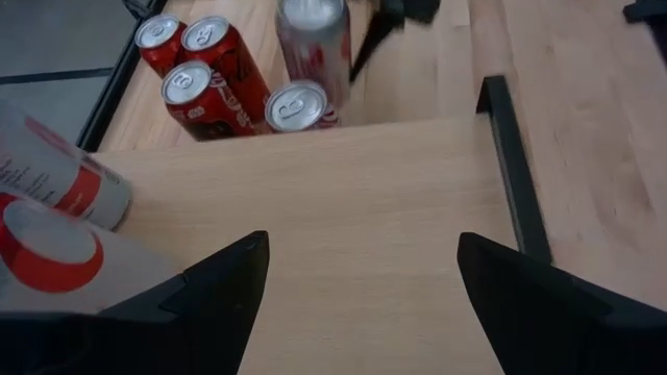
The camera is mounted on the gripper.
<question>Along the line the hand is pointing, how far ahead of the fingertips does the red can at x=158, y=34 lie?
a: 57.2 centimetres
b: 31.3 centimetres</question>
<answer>b</answer>
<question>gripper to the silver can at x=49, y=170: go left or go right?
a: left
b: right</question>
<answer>a</answer>
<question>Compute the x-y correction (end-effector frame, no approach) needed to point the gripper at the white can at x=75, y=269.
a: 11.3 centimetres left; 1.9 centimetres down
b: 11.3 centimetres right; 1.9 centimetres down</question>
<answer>a</answer>
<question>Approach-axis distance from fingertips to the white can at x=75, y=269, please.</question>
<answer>1.6 centimetres</answer>
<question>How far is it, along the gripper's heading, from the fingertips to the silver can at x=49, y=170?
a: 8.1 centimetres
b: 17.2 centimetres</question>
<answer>a</answer>
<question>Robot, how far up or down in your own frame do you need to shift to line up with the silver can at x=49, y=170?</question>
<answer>0.3 centimetres up</answer>
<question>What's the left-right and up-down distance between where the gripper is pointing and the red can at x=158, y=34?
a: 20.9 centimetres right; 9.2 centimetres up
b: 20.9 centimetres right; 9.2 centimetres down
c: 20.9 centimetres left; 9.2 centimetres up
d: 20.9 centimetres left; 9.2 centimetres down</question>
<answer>c</answer>
